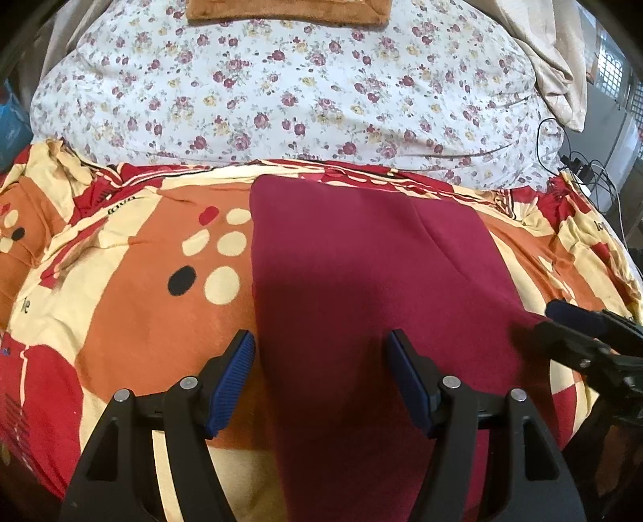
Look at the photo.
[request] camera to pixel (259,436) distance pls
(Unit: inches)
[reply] About 4.7 inches.
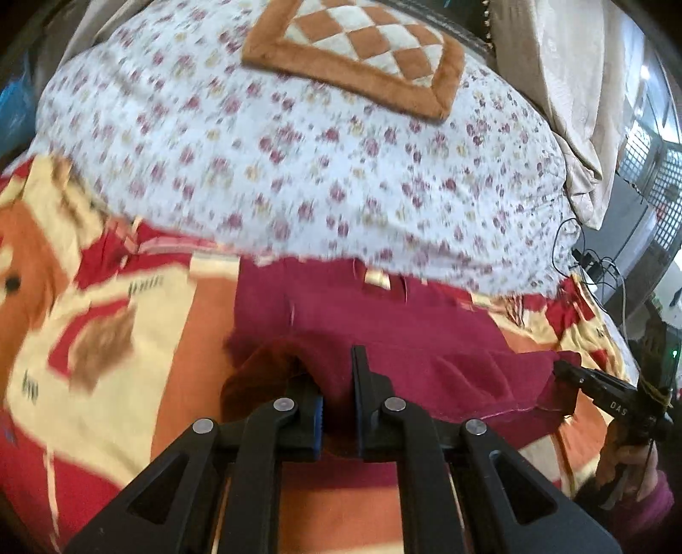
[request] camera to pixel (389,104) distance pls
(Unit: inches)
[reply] About 15.2 inches.
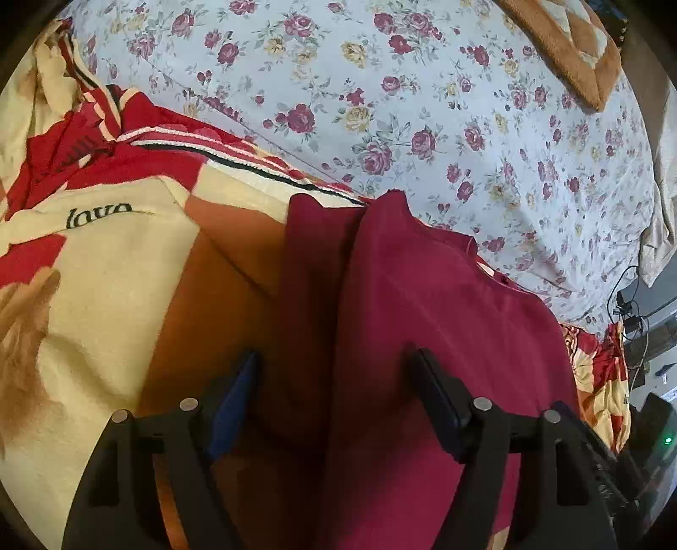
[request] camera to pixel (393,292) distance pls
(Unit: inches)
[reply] About 5.3 inches.
